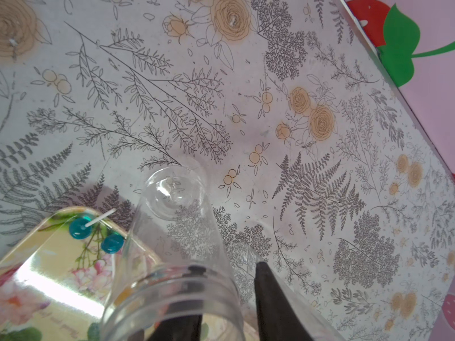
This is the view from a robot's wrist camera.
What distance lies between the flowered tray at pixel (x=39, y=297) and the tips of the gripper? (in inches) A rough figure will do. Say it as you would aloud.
six inches
